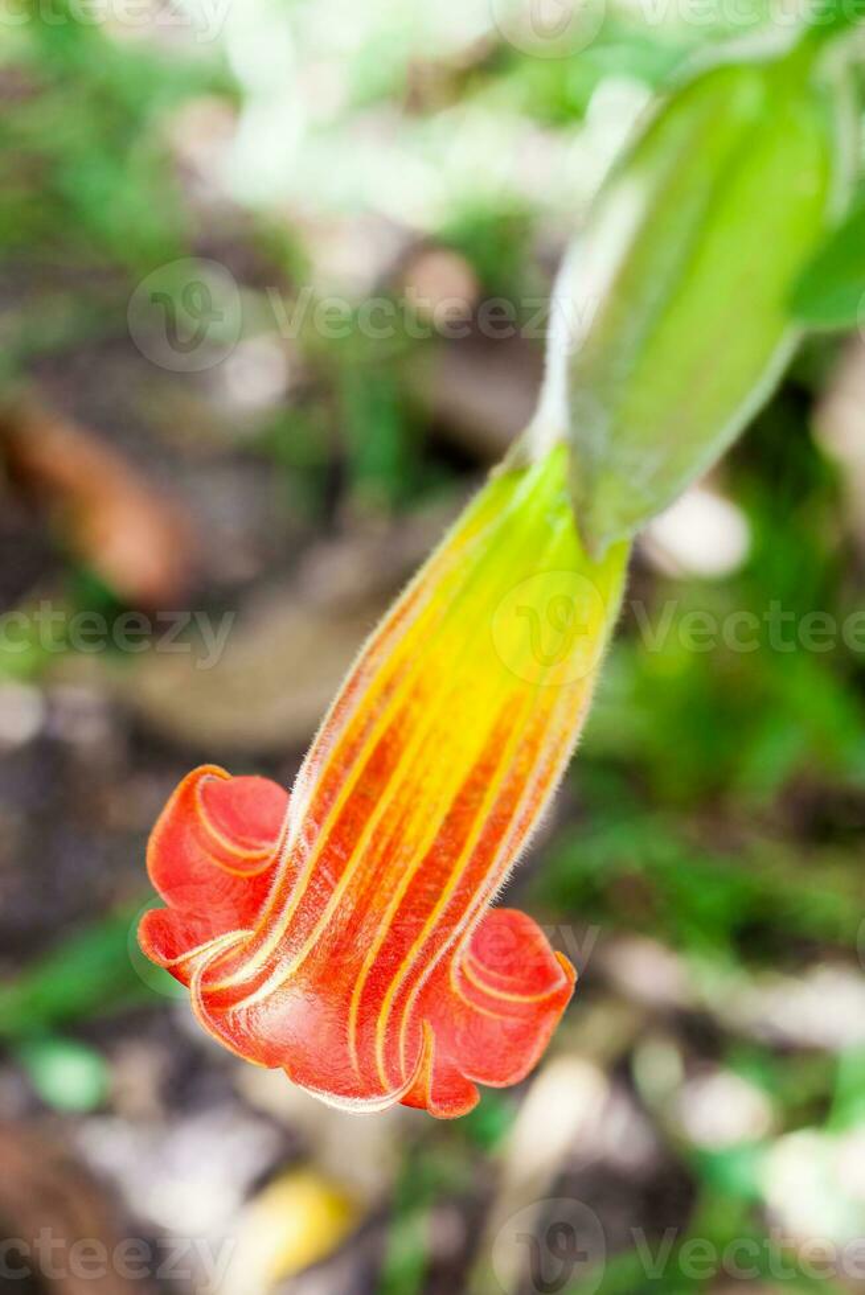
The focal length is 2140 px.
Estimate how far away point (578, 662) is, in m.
0.332
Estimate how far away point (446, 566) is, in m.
0.334
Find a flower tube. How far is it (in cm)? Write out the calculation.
Position in the image: (404, 830)
Opposite edges: (292, 1078), (562, 449)
Size in pixels = sqrt((562 - 292)^2 + (1078 - 449)^2) = 685 px
True size: about 10.5 cm
Depth = focal length * true size / size in pixels = 2140 * 10.5 / 685 = 32.8 cm
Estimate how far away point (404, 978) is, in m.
0.323
